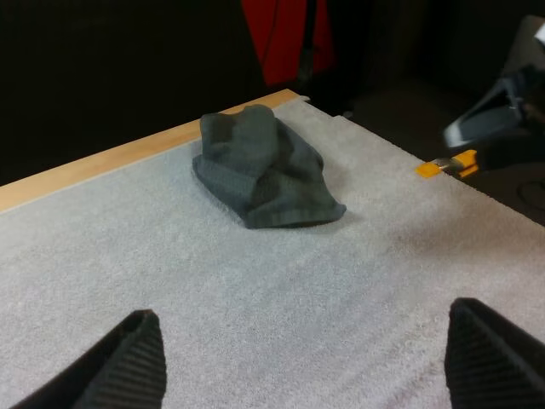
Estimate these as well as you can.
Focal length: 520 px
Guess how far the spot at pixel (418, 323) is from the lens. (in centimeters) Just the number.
55.0
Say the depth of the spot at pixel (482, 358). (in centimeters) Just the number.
8.8
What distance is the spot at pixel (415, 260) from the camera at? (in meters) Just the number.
0.622
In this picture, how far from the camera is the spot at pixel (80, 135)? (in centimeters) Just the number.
101.5
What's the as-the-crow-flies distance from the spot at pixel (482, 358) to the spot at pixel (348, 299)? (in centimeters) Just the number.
48.7
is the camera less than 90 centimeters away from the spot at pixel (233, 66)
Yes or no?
no
